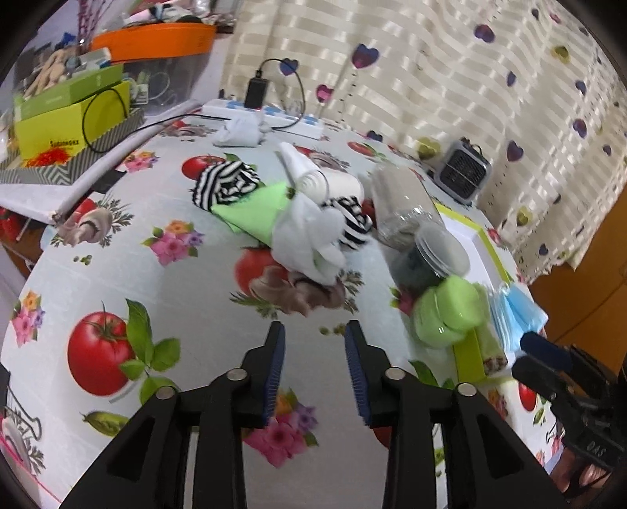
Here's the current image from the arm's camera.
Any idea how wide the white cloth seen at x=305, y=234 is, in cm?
5.9 cm
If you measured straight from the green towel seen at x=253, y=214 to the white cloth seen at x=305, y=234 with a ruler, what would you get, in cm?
8.2 cm
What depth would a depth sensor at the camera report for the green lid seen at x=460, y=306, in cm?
17.0 cm
